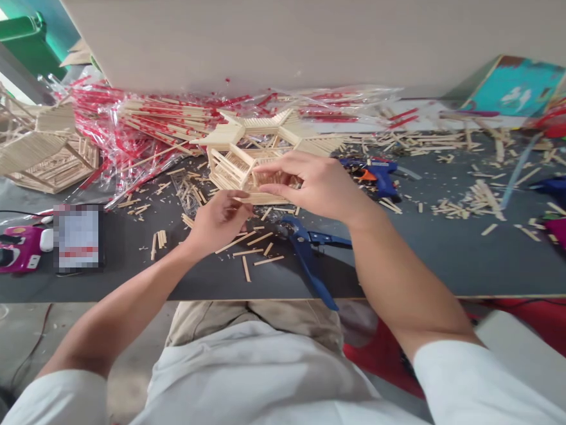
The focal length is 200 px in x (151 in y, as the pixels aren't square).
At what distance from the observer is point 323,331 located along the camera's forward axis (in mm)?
394

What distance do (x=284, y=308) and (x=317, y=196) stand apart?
0.301 m

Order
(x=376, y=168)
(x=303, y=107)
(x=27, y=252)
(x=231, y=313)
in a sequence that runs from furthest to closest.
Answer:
(x=303, y=107)
(x=376, y=168)
(x=231, y=313)
(x=27, y=252)

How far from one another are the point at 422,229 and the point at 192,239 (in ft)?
1.374

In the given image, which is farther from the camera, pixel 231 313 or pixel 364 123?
pixel 364 123

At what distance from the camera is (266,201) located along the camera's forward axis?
39.5 cm

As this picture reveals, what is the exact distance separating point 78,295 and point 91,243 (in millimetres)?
108

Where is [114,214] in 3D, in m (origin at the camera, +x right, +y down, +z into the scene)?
(-0.313, 0.004, 0.311)

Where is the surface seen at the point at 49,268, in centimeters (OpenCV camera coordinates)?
(-37.7, 12.5, 23.5)

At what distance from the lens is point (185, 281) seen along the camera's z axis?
0.302m

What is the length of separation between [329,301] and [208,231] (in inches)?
9.04

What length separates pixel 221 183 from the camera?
1.272 ft

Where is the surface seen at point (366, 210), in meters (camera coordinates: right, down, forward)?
(0.086, -0.003, 0.262)

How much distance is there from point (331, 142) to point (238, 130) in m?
0.151

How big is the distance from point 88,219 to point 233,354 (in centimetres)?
37.4

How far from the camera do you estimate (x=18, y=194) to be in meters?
0.273

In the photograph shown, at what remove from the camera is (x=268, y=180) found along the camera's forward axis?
303mm

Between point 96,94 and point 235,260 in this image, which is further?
point 96,94

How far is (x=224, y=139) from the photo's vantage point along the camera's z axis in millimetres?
312

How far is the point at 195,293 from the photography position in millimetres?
298

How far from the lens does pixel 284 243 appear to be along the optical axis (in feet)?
1.209

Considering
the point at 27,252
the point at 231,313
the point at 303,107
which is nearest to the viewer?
the point at 27,252

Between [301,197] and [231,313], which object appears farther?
[231,313]
